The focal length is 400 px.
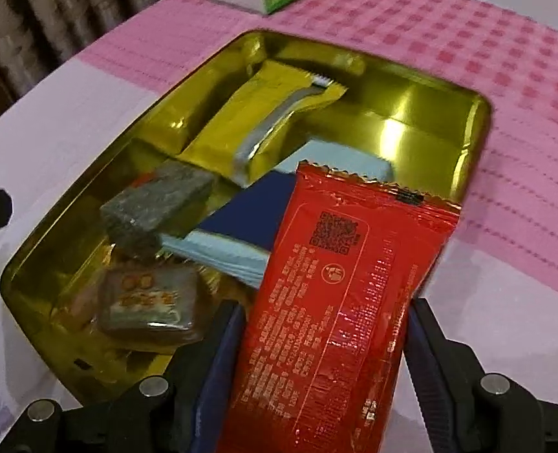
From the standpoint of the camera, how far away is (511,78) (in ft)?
0.858

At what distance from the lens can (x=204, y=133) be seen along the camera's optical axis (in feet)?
0.821

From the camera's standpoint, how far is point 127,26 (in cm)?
39.3

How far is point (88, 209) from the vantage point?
207 mm

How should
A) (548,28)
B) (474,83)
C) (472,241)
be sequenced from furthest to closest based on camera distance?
(548,28) → (474,83) → (472,241)

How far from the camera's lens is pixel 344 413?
9.6 cm

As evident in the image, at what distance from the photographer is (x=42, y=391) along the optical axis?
0.182 m

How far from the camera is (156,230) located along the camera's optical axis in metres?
0.177

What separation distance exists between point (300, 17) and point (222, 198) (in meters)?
0.222

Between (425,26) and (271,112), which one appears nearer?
(271,112)

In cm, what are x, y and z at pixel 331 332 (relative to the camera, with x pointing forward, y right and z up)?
(10.7, 1.4, -3.0)

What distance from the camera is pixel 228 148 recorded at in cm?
23.2

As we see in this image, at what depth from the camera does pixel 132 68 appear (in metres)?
0.338

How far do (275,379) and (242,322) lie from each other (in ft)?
0.063

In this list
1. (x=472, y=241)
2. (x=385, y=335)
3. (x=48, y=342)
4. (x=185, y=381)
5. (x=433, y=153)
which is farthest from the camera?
(x=433, y=153)

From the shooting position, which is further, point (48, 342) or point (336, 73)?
point (336, 73)

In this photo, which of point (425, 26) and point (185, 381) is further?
point (425, 26)

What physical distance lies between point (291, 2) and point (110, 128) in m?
0.224

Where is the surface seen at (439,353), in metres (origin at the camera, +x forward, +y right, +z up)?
(0.087, 0.038, -0.031)

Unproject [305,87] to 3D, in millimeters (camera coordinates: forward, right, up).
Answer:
(246, 16, 90)

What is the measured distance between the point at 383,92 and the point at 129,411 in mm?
224

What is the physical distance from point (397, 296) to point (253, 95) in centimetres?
18.5

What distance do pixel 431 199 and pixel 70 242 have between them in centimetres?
18.9
